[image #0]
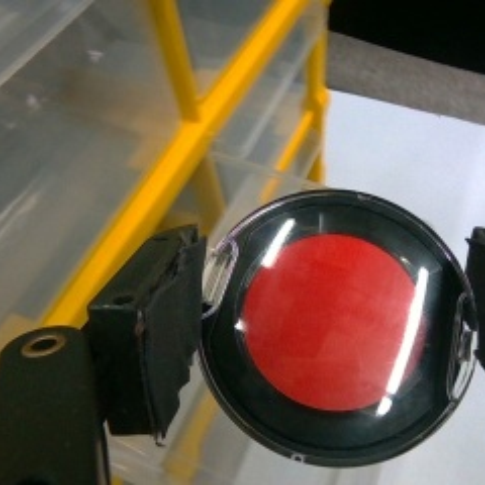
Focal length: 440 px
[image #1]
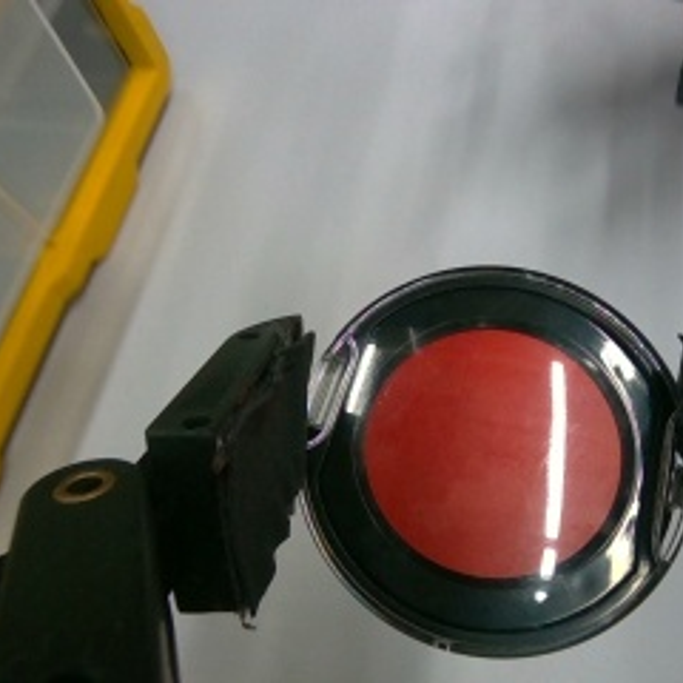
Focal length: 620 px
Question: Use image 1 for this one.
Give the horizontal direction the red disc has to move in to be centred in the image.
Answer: Left.

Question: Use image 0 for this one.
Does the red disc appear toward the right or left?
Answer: Right.

